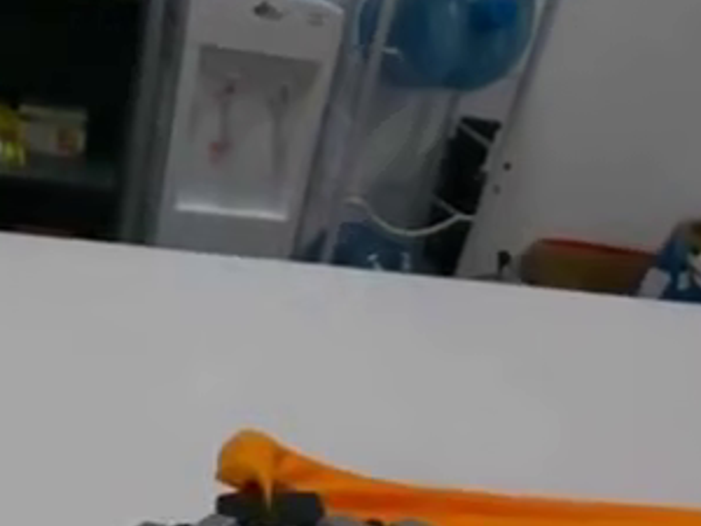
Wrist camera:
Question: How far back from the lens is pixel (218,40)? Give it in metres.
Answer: 1.40

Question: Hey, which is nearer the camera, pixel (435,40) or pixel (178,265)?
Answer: pixel (178,265)

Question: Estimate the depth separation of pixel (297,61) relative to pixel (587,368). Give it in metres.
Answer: 0.97

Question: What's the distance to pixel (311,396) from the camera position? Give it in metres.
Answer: 0.40

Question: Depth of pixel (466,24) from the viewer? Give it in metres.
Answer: 1.46

